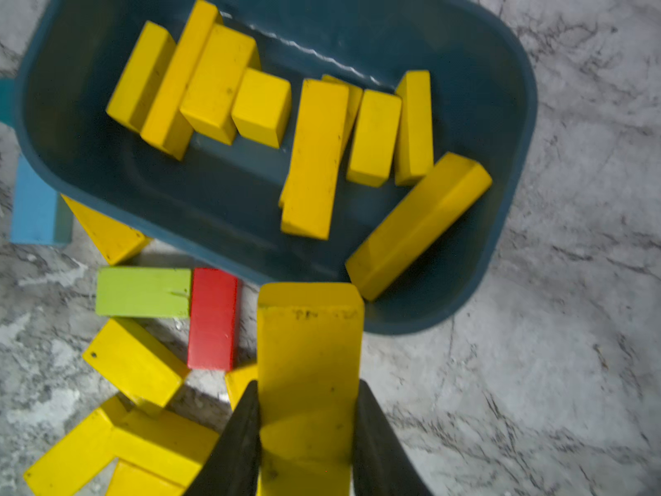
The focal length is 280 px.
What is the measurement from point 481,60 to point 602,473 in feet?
0.88

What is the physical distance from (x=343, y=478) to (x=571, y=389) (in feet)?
0.69

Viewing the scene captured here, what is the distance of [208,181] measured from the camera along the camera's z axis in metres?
0.19

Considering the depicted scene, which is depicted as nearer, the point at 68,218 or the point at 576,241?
the point at 68,218

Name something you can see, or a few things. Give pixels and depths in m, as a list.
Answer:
- long yellow block [309,339]: 0.077 m
- dark blue bin [480,86]: 0.167 m

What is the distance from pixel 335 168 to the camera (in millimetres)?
167

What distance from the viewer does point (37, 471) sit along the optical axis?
158mm

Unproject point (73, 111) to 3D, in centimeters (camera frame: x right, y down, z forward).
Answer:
(-14.5, -7.2, 14.3)

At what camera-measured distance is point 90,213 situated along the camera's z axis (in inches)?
6.58

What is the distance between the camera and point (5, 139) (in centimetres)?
17.6

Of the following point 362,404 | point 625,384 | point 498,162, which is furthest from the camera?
point 625,384

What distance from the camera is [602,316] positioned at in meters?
0.22

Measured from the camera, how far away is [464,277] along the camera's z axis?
0.14 m

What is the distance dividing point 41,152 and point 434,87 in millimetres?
225

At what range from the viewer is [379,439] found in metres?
0.07

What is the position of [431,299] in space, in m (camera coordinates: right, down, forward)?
(0.051, 0.024, 0.147)

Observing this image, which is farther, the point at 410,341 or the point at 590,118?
the point at 590,118

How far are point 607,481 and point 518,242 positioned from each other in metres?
0.16
